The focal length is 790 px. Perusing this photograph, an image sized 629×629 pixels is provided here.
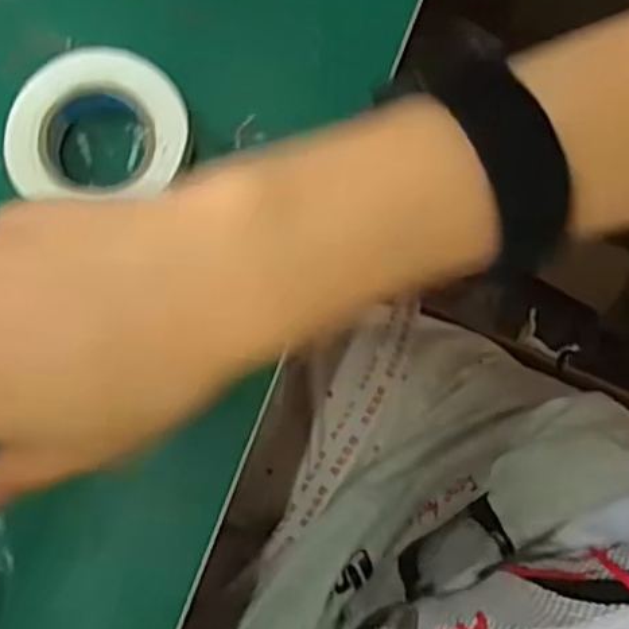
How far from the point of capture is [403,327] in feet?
1.701

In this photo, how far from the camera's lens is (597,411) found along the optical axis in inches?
18.87

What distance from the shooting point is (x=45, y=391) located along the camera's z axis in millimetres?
205

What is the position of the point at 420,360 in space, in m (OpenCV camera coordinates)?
(0.066, 0.027, 0.499)

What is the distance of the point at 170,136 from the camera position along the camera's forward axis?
0.290m

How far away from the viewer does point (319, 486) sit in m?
0.467

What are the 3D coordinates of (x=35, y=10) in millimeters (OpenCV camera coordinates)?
(-113, -124, 311)

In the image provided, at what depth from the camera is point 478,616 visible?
0.787 feet

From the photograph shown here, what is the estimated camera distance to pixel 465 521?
1.461 feet

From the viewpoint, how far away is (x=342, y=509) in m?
0.463

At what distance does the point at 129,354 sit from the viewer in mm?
202

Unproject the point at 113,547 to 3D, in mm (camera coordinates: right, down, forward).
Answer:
(-87, 99, 347)
